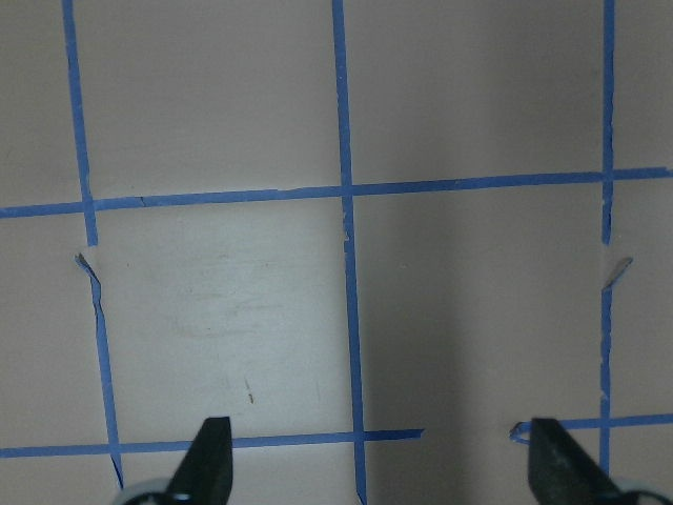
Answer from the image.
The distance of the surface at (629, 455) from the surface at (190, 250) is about forty-seven centimetres.
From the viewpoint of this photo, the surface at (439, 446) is forty-eight centimetres away.
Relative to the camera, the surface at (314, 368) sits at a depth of forty-seven centimetres.
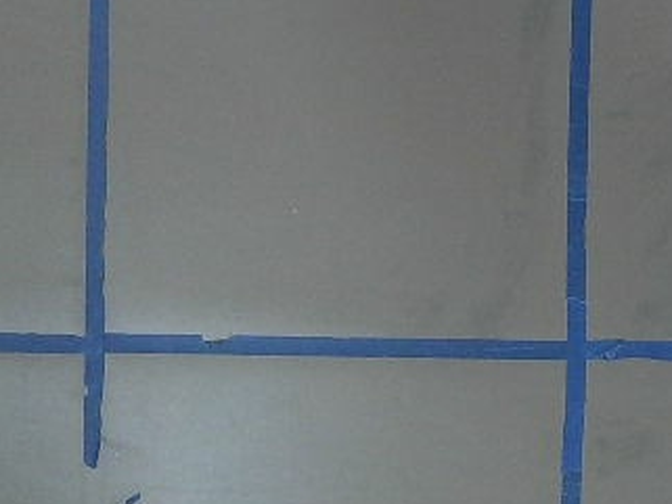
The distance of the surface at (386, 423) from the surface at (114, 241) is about seventeen centimetres.
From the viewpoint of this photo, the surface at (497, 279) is forty-nine centimetres away.
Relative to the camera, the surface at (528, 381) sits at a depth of forty-eight centimetres.
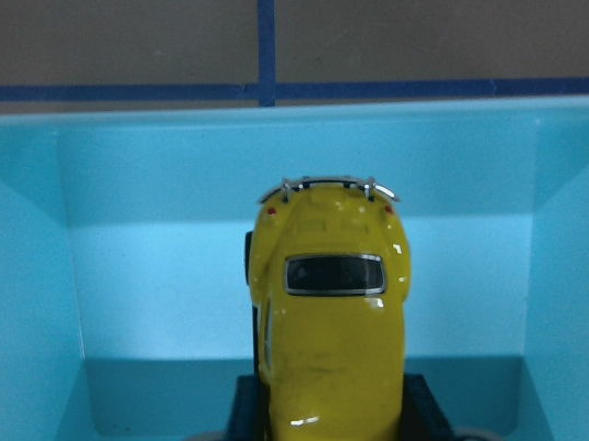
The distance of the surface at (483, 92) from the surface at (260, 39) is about fourteen centimetres.
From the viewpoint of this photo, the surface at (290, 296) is fourteen centimetres away.
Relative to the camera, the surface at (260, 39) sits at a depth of thirty centimetres.
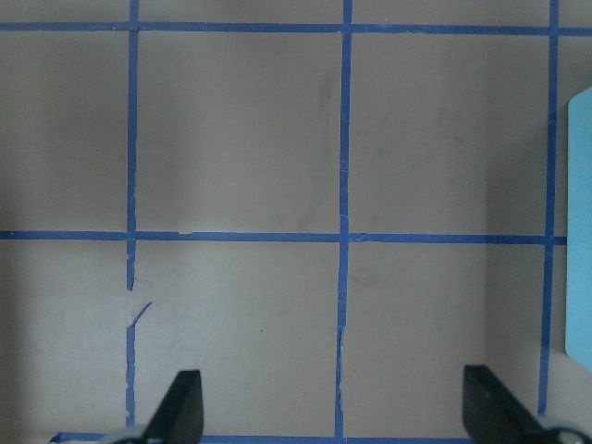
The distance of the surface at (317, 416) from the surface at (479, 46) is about forty-seven centimetres.
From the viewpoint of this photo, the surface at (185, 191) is forty-nine centimetres away.
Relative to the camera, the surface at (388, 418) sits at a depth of fifty centimetres.
